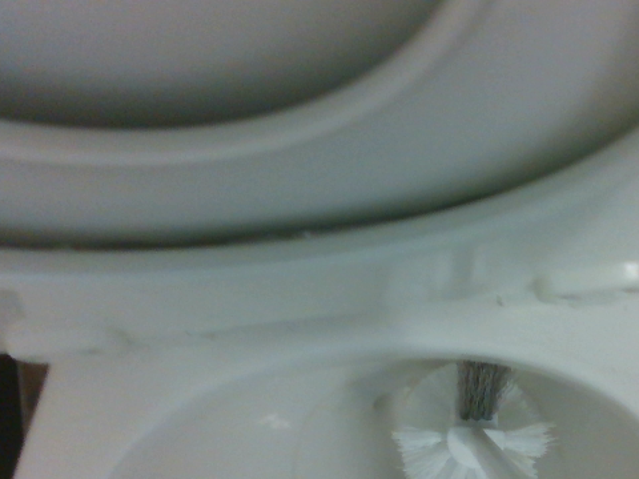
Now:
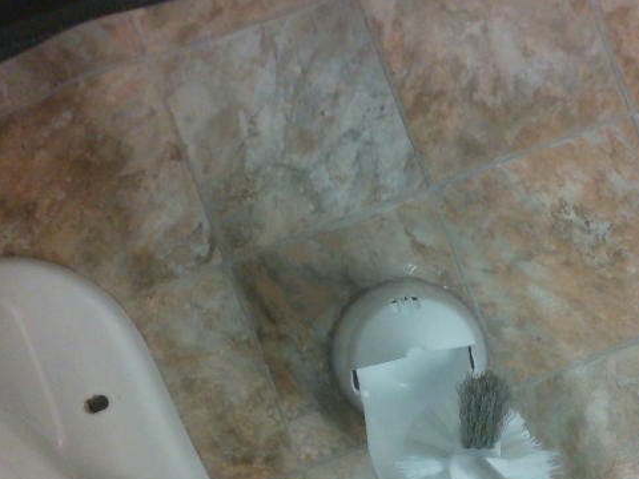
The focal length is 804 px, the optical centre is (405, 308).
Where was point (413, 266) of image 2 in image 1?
out of view
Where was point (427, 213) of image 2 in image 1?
out of view
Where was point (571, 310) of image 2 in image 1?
out of view
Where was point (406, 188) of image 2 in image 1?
out of view
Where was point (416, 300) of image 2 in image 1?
out of view
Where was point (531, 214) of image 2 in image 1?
out of view
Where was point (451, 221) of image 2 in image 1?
out of view
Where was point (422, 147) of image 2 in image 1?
out of view
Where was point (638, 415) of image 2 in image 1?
out of view
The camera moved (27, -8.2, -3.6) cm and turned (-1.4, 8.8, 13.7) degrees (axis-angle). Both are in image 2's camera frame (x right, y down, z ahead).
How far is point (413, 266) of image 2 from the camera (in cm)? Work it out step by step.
Match in image 1: out of view, so can't triangulate
Depth by eye ≈ 73.0 cm
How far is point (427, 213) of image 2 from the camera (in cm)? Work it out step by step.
Match in image 1: out of view, so can't triangulate
Depth by eye ≈ 73.3 cm
